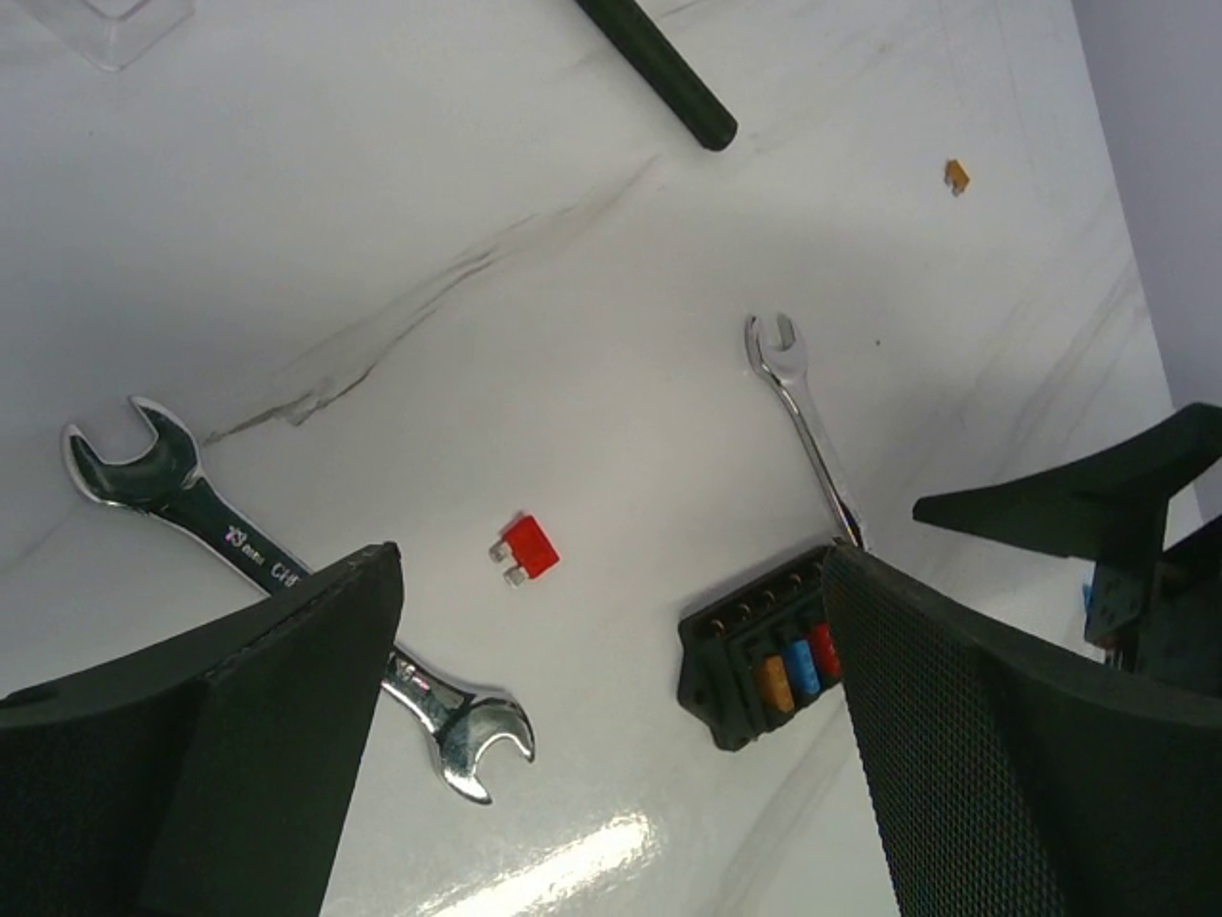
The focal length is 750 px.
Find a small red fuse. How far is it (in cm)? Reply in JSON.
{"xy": [524, 543], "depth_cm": 25.3}
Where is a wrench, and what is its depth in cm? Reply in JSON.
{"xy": [163, 486], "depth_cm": 19.2}
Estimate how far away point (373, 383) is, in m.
0.234
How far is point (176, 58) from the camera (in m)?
0.215
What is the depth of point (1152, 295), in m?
0.685
